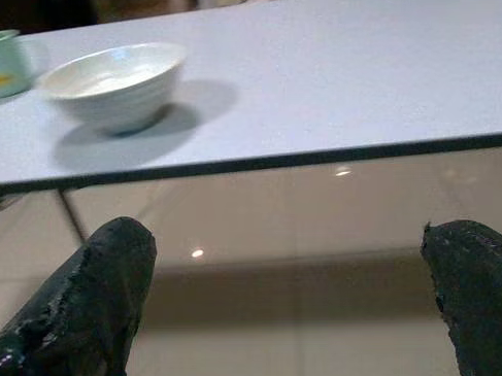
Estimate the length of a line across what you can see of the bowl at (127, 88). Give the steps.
Physical span ≈ 12.4 cm
Edge pixels: (53, 103), (178, 79)
Span in the image = √((178 - 53)² + (103 - 79)²) = 127 px
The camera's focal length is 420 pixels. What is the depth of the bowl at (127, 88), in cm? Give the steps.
Depth = focal length × physical span / span in the image = 420 × 12.4 / 127 = 41.0 cm
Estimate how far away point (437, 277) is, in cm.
9.0
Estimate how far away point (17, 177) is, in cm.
39.8
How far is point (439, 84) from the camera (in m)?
0.426
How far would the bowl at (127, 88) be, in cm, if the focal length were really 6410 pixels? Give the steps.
Depth = focal length × physical span / span in the image = 6410 × 12.4 / 127 = 625.9 cm
